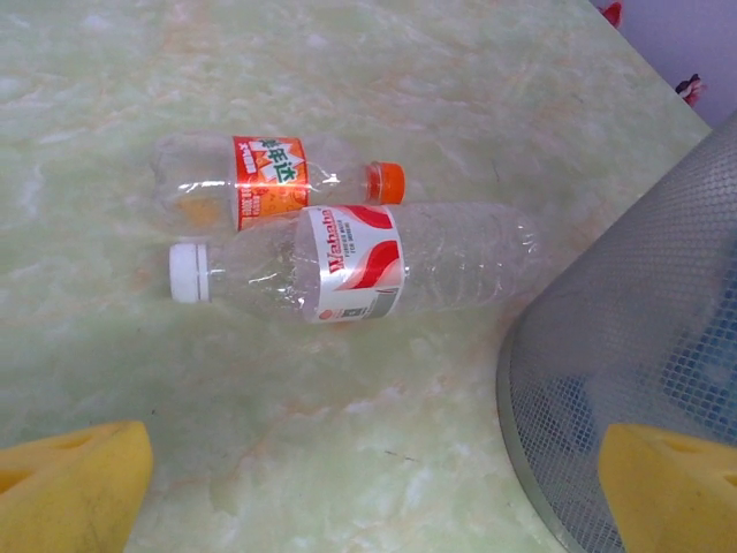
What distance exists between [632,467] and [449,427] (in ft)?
0.652

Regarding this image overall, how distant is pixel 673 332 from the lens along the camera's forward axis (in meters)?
0.192

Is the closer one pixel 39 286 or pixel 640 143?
pixel 39 286

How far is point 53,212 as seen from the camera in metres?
0.272

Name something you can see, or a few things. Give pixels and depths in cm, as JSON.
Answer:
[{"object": "orange-cap bottle", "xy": [265, 184], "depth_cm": 26.1}, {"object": "white-cap bottle", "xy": [357, 264], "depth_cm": 24.1}]

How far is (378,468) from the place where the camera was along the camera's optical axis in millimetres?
250

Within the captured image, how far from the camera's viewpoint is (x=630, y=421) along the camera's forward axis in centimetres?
20.8

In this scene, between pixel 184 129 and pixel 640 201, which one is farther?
pixel 184 129

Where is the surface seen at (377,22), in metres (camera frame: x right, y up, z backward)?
(0.009, 0.266, -0.472)

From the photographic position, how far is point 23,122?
29.7 cm

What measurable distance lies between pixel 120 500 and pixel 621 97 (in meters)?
0.625

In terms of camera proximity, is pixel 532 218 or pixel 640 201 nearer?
pixel 640 201

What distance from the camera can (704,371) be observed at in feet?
0.585

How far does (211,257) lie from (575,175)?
0.355 m

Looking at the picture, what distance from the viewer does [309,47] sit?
1.375 feet

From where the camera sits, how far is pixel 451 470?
261 millimetres

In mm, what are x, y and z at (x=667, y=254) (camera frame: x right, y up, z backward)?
(132, 10, -198)

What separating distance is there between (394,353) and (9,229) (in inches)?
9.39
